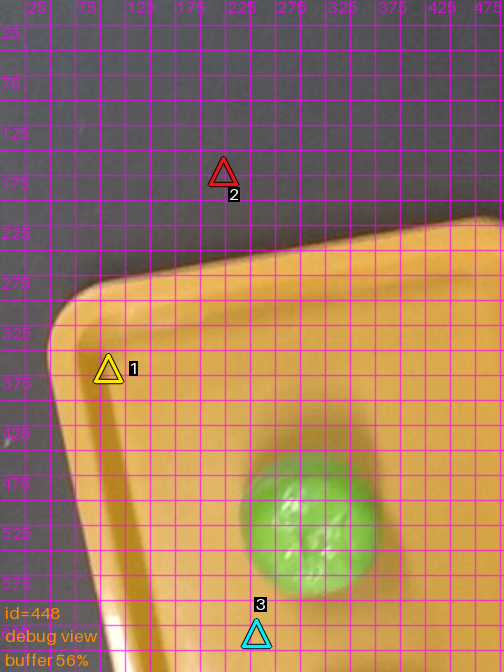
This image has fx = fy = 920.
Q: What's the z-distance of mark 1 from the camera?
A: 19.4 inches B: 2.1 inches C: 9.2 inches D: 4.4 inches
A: A: 19.4 inches
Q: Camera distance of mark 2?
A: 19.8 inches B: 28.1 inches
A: A: 19.8 inches
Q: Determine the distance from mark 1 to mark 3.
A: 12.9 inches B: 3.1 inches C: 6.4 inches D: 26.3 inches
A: C: 6.4 inches
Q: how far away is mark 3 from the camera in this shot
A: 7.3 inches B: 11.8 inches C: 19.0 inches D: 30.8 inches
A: C: 19.0 inches
